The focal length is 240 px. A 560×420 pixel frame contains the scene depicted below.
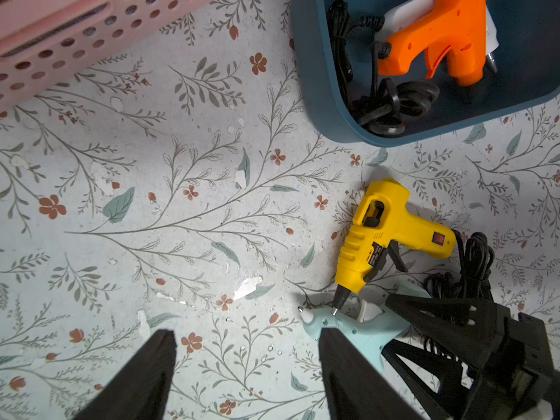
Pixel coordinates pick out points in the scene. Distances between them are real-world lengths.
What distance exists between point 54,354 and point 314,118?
0.29m

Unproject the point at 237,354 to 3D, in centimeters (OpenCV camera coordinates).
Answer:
(-4.3, 13.3, 23.0)

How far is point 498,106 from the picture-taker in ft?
0.86

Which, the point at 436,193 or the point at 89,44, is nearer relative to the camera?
the point at 89,44

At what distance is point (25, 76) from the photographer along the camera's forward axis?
130 mm

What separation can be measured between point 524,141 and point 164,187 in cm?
40.7

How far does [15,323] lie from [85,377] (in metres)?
0.07

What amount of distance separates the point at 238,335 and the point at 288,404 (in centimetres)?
9.6

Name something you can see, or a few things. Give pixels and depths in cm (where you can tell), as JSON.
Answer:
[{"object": "yellow glue gun", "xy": [387, 224], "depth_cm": 23.8}, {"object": "coiled cord", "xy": [387, 109]}, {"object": "tabletop", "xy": [151, 224], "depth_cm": 19.2}]

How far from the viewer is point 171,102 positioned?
7.33 inches

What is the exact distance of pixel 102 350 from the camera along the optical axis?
0.19 metres

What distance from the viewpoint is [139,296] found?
19.5cm

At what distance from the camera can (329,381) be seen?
0.09 metres

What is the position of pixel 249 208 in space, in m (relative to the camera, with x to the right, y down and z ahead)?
(-0.031, -0.002, 0.217)

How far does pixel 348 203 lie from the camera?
24.8cm

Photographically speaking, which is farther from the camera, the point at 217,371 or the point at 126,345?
the point at 217,371

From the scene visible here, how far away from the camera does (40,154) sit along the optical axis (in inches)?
6.33

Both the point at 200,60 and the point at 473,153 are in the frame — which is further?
the point at 473,153
